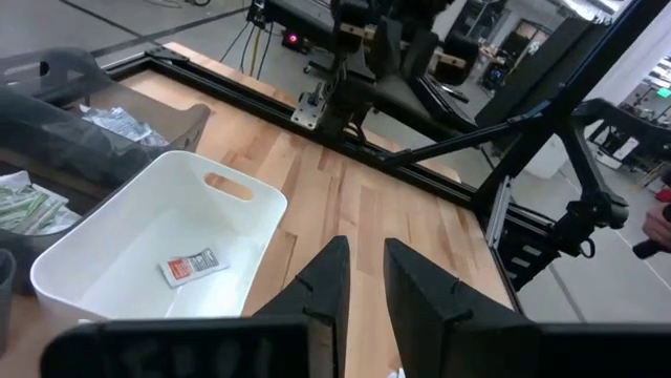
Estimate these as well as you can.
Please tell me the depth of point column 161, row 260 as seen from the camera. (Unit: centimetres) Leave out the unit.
33.8
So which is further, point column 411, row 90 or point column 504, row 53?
point column 504, row 53
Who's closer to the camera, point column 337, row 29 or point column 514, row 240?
point column 337, row 29
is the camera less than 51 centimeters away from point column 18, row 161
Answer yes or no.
yes
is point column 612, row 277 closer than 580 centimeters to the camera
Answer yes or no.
yes
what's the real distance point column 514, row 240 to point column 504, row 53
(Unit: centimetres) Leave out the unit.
446.0
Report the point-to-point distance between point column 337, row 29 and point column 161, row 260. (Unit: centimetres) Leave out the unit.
34.5
